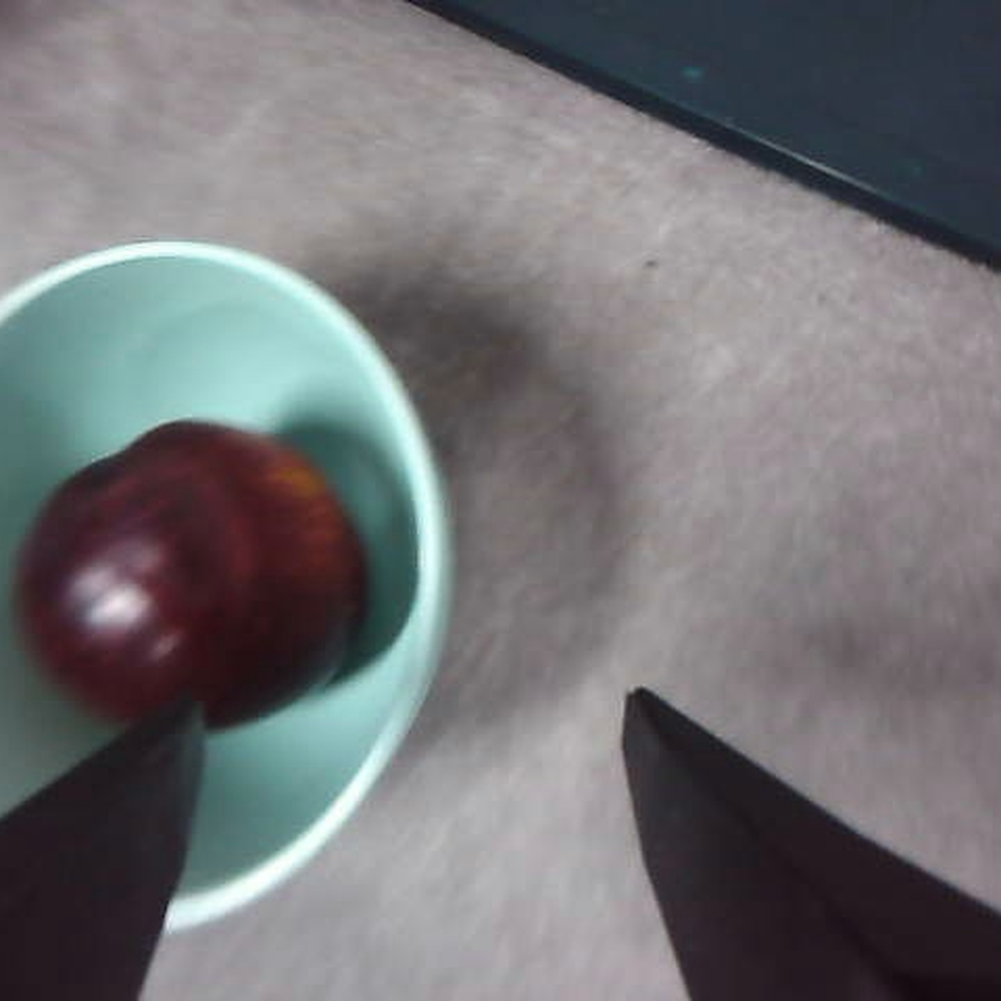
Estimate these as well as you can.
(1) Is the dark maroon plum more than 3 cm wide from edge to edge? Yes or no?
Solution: Yes
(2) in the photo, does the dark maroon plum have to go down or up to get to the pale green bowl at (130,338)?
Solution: Up
